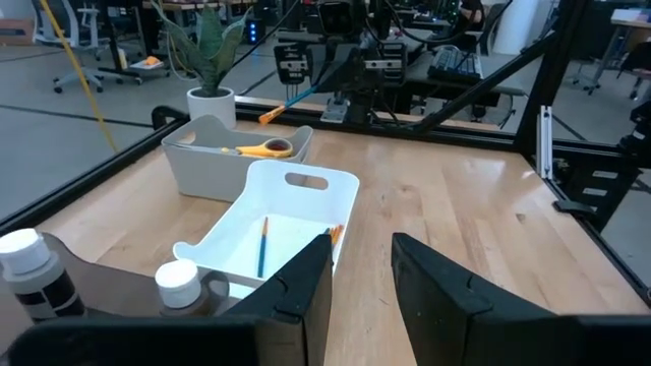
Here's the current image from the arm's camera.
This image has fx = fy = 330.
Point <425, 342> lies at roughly 7.8 cm from the camera.
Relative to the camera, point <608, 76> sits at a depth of 516.5 cm.
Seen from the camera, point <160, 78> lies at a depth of 413.7 cm.
